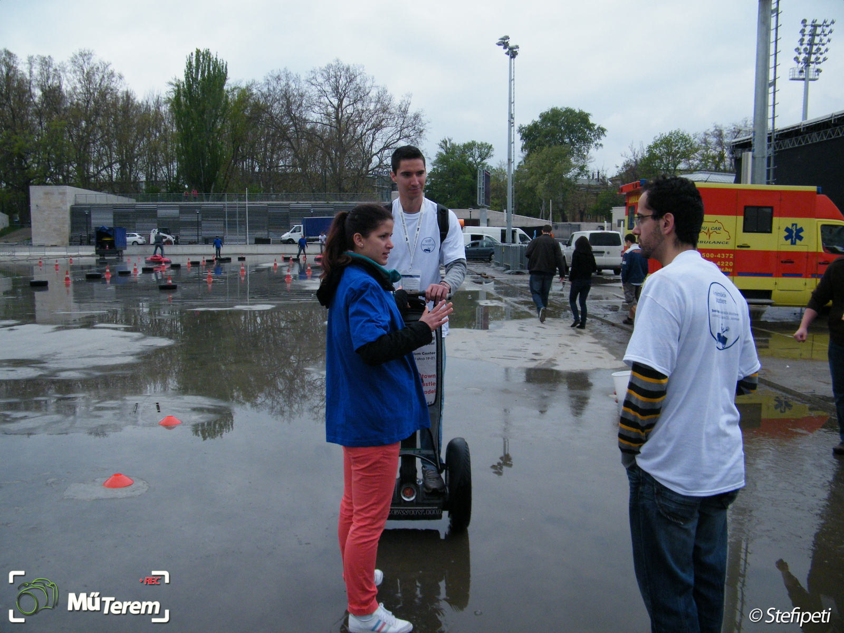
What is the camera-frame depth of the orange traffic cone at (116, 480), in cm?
442.6
